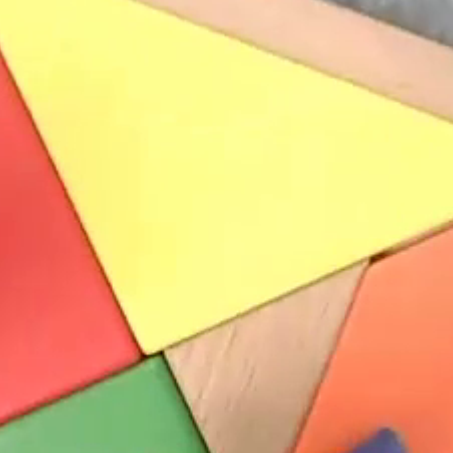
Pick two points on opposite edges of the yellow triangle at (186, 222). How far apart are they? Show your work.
True size ≈ 4.8 cm
Opposite edges: (140, 343), (254, 47)
Size in pixels = √((254 − 140)² + (343 − 47)²) = 317 px
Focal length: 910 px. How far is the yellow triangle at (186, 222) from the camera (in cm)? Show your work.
Distance from the camera = focal length × true size ÷ size in pixels = 910 × 4.8 ÷ 317 = 13.8 cm
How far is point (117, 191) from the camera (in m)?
0.139
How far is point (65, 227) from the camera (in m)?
0.140
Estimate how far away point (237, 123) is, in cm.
13.7
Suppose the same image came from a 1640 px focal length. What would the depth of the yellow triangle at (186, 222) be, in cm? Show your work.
Distance from the camera = focal length × true size ÷ size in pixels = 1640 × 4.8 ÷ 317 = 24.8 cm
